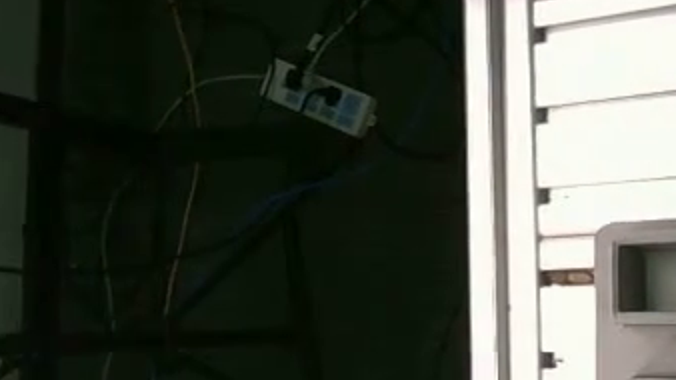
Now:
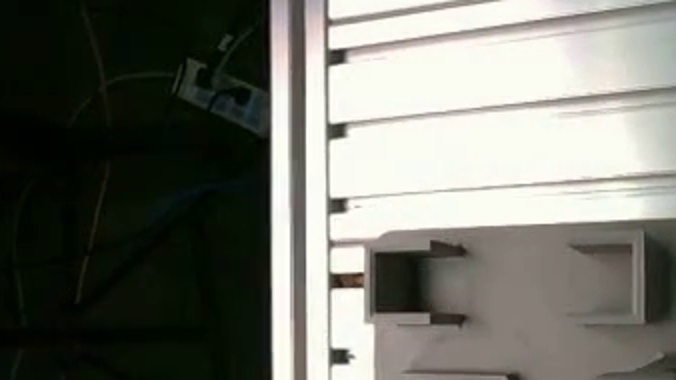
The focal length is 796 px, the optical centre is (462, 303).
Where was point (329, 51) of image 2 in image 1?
[533, 28]
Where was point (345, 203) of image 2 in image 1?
[549, 192]
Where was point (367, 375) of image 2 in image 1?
[589, 379]
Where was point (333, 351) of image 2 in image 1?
[542, 353]
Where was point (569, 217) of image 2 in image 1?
out of view
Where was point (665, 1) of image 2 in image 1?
out of view
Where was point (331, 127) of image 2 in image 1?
[536, 110]
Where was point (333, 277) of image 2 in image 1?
[541, 273]
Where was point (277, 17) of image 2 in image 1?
out of view
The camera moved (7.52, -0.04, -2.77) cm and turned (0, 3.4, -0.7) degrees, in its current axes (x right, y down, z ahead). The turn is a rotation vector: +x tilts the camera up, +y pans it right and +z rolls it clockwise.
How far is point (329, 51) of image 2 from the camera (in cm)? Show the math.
Match in image 1: (533, 28)
Lens distortion: small
Without the rotation = (533, 28) rotated by (0, -3.4, 0.7) degrees = (489, 30)
Shift in x = 489 - 329 = 160 px
Pixels from centre = 489 - 462 = 27 px
Depth = (focal length × move right - pixels from centre × move ahead) / shift = (796 × 7.52 - 27 × (-2.77)) / 160 = (5985.92 - (-74.79)) / 160 = 6060.71 / 160 = 37.9 cm
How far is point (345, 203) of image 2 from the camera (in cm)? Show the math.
Match in image 1: (549, 192)
Lens distortion: small
Without the rotation = (549, 192) rotated by (0, -3.4, 0.7) degrees = (503, 193)
Shift in x = 503 - 345 = 158 px
Pixels from centre = 503 - 462 = 41 px
Depth = (focal length × move right - pixels from centre × move ahead) / shift = (796 × 7.52 - 41 × (-2.77)) / 158 = (5985.92 - (-113.57)) / 158 = 6099.49 / 158 = 38.6 cm
